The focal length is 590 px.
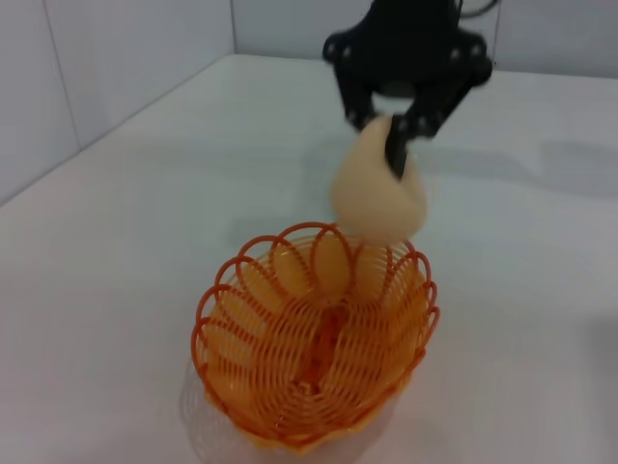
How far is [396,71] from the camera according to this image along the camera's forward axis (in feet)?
1.173

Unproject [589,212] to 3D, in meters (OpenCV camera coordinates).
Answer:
(0.266, -0.021, 0.551)

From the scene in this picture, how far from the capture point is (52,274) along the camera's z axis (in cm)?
47.8

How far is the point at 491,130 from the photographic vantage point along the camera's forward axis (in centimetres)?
71.1

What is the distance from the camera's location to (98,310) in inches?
17.30

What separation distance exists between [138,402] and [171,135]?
16.01 inches

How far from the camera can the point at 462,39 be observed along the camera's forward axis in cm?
34.6

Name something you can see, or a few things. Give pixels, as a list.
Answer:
- pastry [372,198]

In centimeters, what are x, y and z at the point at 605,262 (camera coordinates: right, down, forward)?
(24.9, 2.3, 48.7)

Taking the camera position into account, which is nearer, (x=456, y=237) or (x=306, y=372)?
(x=306, y=372)

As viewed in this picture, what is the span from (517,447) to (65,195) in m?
0.461

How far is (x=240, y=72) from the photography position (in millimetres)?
909

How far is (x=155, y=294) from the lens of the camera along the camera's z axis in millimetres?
455

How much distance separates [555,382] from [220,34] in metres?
0.751

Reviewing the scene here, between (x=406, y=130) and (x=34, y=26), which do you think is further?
(x=34, y=26)

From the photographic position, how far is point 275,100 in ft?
2.629

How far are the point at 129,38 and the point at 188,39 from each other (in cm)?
14.6

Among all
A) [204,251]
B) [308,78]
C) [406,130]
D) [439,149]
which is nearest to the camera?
[406,130]
